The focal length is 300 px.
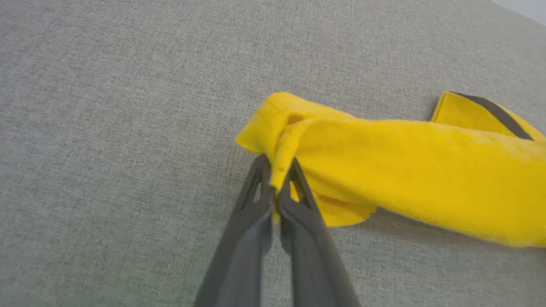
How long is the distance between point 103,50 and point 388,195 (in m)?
0.169

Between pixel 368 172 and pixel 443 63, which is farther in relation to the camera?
pixel 443 63

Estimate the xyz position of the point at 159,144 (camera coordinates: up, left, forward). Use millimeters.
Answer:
(5, 57, 148)

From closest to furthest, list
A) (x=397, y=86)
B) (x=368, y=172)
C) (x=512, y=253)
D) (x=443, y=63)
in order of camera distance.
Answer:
1. (x=368, y=172)
2. (x=512, y=253)
3. (x=397, y=86)
4. (x=443, y=63)

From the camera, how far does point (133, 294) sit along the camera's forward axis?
0.120 m

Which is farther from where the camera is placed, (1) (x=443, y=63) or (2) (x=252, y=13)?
(1) (x=443, y=63)

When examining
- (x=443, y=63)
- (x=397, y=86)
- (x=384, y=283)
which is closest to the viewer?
(x=384, y=283)

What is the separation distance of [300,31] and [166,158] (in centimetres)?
12.9

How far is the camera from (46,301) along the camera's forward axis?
11.2cm

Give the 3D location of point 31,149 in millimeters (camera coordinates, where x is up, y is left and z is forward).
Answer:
(2, 112, 134)

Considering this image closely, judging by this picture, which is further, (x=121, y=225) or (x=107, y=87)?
(x=107, y=87)

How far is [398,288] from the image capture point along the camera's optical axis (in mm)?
146

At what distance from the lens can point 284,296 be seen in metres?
0.133

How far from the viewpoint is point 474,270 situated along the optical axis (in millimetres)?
158

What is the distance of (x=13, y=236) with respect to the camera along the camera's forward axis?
0.387ft

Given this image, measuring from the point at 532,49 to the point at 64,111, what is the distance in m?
0.387

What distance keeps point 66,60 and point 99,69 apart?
2.0cm

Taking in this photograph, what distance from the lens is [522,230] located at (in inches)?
5.31

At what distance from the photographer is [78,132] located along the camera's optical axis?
0.466 ft

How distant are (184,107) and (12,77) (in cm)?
9.1

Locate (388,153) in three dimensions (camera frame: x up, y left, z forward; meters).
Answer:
(0.000, -0.046, 0.122)

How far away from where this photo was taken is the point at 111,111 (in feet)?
0.494

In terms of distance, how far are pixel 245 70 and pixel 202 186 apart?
77 mm
